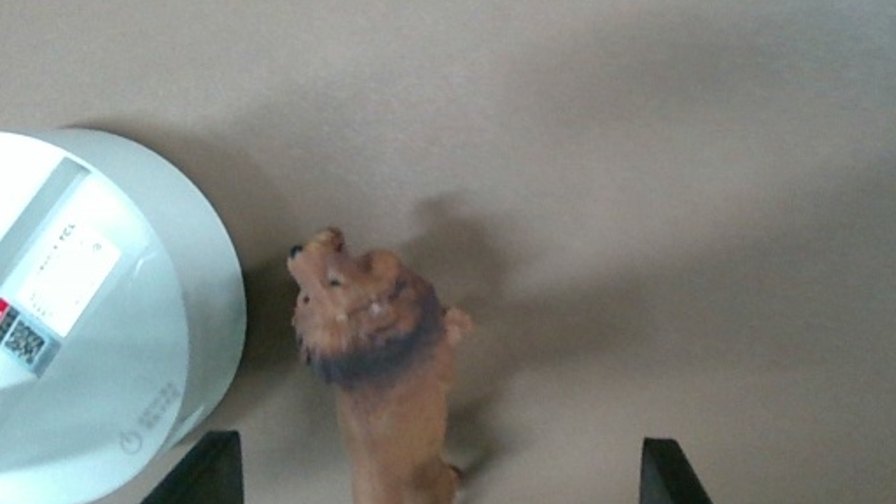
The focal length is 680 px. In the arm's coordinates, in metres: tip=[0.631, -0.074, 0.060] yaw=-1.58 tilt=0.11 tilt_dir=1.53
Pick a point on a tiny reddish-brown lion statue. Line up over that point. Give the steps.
Tiny reddish-brown lion statue: pixel (378, 387)
Spot straight below the gripper: (475, 392)
Error right in the image ≈ -0.013 m
Error up in the image ≈ 0.024 m
Image right, in the arm's axes = (cos(yaw), sin(yaw)) = (cos(-1.58), sin(-1.58)) = (-0.009, -1.000)
Image up, in the arm's axes = (-sin(yaw), cos(yaw)) = (1.000, -0.009)
Move = error right * image right + error up * image up = -0.013 * (-0.009, -1.000) + 0.024 * (1.000, -0.009) = (0.024, 0.013) m
Goal = tip + move = (0.631, -0.074) + (0.024, 0.013) = (0.655, -0.061) m
Length of the move = sqrt(0.024^2 + 0.013^2) = 0.027 m
Lined up already (within 0.02 m)? 0.027 >= 0.02, so no
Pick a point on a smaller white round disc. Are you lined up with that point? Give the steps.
Smaller white round disc: pixel (76, 319)
Spot straight below the gripper: (475, 392)
Error right in the image ≈ -0.120 m
Error up in the image ≈ 0.030 m
Image right, in the arm's axes = (cos(yaw), sin(yaw)) = (cos(-1.58), sin(-1.58)) = (-0.009, -1.000)
Image up, in the arm's axes = (-sin(yaw), cos(yaw)) = (1.000, -0.009)
Move = error right * image right + error up * image up = -0.120 * (-0.009, -1.000) + 0.030 * (1.000, -0.009) = (0.031, 0.120) m
Goal = tip + move = (0.631, -0.074) + (0.031, 0.120) = (0.662, 0.046) m
Length of the move = sqrt(0.031^2 + 0.120^2) = 0.124 m
Lined up (within 0.02 m)? 0.124 >= 0.02, so no
